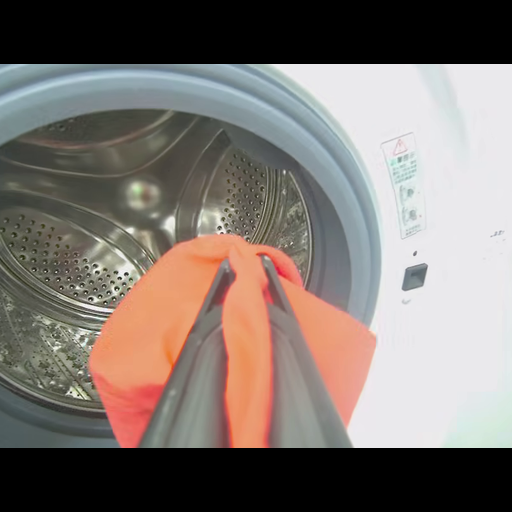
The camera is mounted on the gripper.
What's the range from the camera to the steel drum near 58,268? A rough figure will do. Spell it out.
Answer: twenty-one inches
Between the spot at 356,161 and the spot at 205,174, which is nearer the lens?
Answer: the spot at 356,161
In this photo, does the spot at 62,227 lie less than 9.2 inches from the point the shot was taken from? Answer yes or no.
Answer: no
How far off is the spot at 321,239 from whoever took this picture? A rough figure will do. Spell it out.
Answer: eleven inches
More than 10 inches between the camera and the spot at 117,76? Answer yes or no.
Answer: no
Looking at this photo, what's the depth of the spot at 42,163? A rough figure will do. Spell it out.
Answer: eighteen inches
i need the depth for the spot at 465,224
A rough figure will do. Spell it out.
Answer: ten inches
